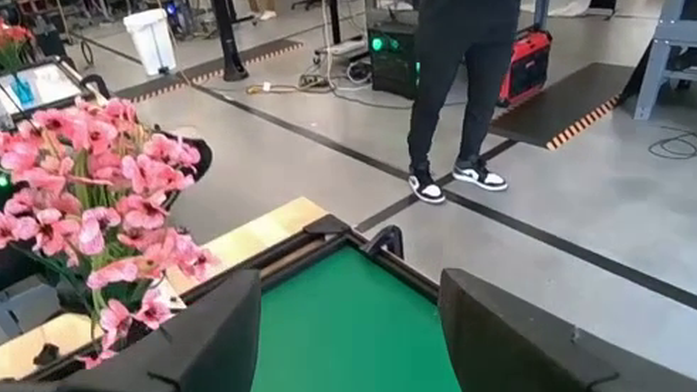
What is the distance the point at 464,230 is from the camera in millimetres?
2131

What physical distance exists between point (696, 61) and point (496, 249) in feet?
5.48

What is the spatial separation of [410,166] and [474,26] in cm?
75.2

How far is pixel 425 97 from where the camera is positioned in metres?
2.12

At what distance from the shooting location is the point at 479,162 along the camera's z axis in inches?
97.41

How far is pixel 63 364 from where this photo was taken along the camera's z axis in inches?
23.02

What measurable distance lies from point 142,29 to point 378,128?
9.350 feet

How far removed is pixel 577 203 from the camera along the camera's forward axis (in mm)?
2226

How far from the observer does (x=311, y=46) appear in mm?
4912

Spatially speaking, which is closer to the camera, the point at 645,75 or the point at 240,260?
the point at 240,260

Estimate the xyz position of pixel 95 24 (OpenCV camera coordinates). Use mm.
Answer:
(-2959, -2007, 5192)

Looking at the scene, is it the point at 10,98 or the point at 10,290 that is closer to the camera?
the point at 10,290

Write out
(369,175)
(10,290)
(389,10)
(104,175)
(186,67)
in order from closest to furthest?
(104,175), (10,290), (369,175), (389,10), (186,67)

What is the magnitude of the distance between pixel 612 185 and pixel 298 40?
12.146ft

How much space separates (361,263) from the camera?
0.74 meters

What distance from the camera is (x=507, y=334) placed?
8.1cm

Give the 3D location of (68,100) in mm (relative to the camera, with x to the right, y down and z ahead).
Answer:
(-1055, -363, 1656)

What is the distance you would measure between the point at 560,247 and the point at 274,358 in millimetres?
1689

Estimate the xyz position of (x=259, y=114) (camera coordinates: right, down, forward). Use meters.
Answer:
(-0.700, -0.633, 3.562)

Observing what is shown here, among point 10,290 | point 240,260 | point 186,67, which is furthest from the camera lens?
point 186,67

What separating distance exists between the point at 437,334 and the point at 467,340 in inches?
21.24

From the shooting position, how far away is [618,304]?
5.592 feet

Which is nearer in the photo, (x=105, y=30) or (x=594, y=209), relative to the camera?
(x=594, y=209)
